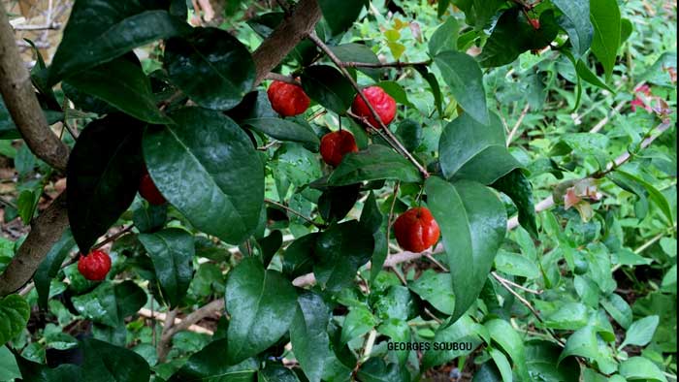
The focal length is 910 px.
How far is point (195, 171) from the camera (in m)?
0.364
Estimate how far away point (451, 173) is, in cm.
41.6
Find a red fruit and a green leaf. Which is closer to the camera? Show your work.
Red fruit: at (416, 230), depth ≈ 46.5 cm
Green leaf: at (468, 233), depth ≈ 36.4 cm
Depths: 36.4 < 46.5
Closer to the camera: green leaf
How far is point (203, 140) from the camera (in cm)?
36.9
